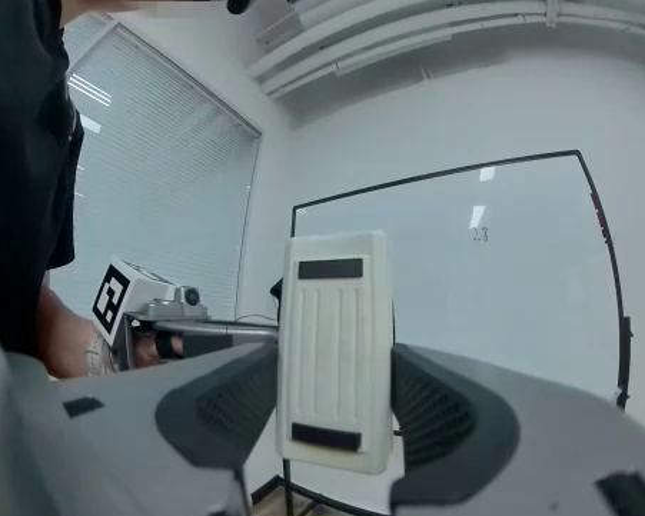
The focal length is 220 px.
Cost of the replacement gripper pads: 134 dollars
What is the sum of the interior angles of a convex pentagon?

The interior angles of a convex pentagon sum to 540 degrees.

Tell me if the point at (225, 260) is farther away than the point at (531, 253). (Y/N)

Y.

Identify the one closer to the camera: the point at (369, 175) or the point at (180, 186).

The point at (180, 186).

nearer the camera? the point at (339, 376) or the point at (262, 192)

The point at (339, 376).

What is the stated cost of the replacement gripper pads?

The stated cost of the replacement gripper pads is 134 dollars.

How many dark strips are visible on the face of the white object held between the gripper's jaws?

Two dark strips

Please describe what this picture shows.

A gripper holds a white ribbed object with dark strips in a white-walled room, with a framed board behind it and a person in dark clothing at the left.

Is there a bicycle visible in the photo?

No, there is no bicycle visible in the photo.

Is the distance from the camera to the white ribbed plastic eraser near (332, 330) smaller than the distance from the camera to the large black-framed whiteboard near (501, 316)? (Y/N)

Y.

